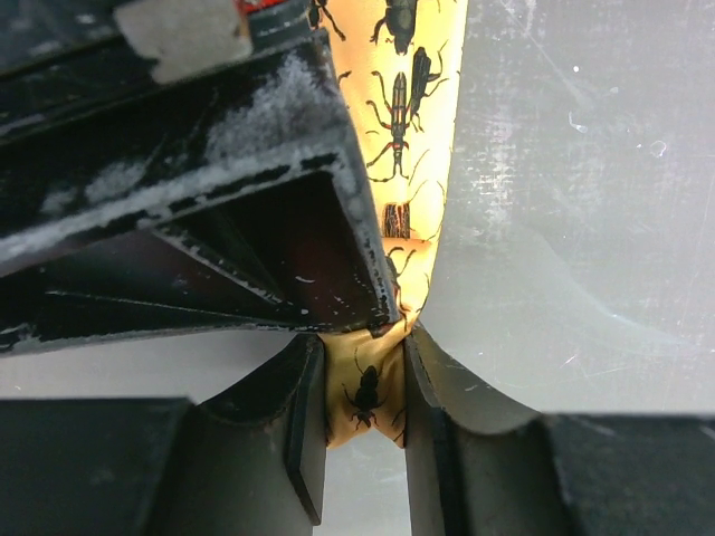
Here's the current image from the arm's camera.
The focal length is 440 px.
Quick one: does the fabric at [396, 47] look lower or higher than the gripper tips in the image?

higher

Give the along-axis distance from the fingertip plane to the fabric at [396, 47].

4.1 cm

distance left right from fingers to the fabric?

0.8 cm to the right

